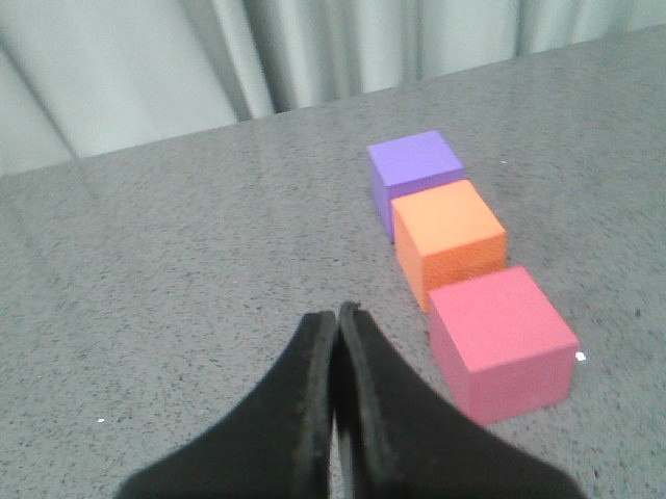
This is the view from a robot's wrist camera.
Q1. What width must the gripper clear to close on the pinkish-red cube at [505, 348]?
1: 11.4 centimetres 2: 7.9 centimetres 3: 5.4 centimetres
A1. 2: 7.9 centimetres

